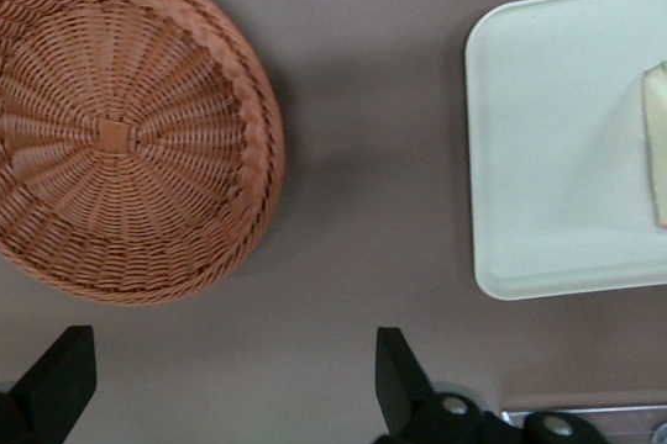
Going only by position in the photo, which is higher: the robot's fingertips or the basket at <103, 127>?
the basket at <103, 127>

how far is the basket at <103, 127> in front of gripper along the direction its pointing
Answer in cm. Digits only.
26.1

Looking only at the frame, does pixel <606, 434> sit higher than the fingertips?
no

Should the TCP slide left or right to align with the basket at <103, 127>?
left

